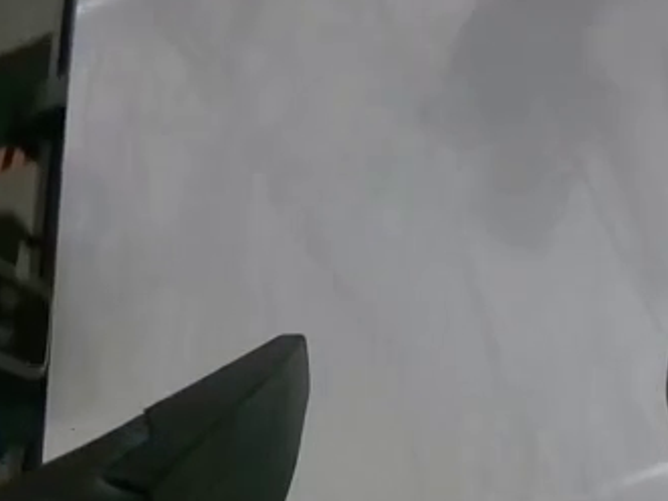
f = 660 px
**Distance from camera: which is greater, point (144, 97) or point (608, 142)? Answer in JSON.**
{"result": "point (144, 97)"}

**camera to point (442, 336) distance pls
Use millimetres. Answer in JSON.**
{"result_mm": 241}

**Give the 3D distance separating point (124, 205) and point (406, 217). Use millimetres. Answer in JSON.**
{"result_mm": 143}

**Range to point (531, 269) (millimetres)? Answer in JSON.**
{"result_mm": 242}

